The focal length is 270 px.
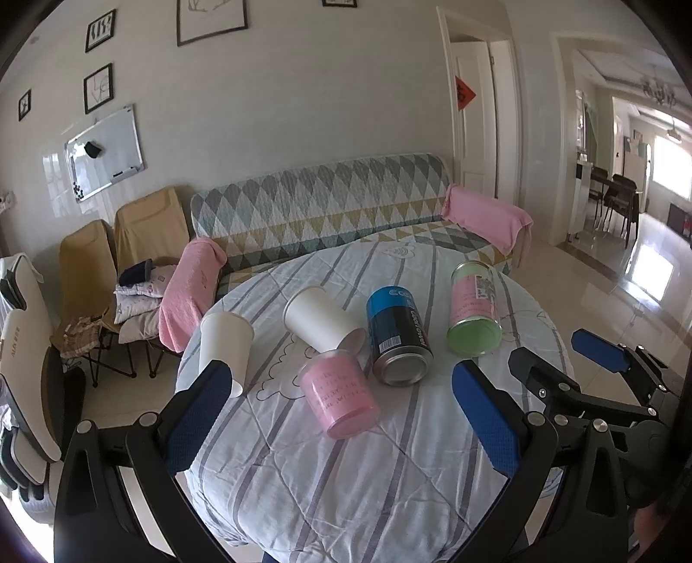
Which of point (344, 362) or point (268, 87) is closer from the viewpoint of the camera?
point (344, 362)

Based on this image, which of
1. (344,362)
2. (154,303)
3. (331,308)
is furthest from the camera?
(154,303)

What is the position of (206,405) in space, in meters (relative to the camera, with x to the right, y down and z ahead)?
(-0.050, 0.044, 0.083)

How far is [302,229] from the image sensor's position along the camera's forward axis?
1.42 m

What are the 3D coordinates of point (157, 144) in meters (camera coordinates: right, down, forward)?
(-1.055, -0.813, 1.107)

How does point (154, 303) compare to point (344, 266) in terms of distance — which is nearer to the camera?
point (344, 266)

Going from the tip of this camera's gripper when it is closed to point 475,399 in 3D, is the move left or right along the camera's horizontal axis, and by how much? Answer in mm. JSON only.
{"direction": "right", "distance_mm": 51}

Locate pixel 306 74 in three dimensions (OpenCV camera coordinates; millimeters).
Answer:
(-197, -1246, 1203)

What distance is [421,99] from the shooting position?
1.47m

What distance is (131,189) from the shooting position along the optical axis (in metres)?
1.16

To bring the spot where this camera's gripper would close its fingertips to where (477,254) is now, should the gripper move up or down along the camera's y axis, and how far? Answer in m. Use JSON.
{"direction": "up", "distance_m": 0.187}

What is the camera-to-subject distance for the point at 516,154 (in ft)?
6.43

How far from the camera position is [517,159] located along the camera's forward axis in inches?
77.78

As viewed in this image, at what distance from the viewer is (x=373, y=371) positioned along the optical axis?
270 millimetres

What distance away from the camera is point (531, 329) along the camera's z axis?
0.31 m

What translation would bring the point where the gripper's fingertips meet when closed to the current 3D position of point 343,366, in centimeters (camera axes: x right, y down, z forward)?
(0.3, 4.1, 11.1)

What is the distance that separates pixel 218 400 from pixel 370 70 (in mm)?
1868

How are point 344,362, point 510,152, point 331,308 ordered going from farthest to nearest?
point 510,152
point 331,308
point 344,362

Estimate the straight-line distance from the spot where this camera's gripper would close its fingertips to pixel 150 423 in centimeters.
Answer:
9.3

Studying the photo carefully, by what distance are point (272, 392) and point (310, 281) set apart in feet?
0.78

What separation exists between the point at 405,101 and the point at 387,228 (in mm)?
918

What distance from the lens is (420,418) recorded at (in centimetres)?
23.7

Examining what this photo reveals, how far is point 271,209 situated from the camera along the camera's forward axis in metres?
1.35

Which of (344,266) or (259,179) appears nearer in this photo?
(344,266)

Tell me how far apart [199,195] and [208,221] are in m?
0.20

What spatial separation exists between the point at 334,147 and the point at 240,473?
1645 millimetres
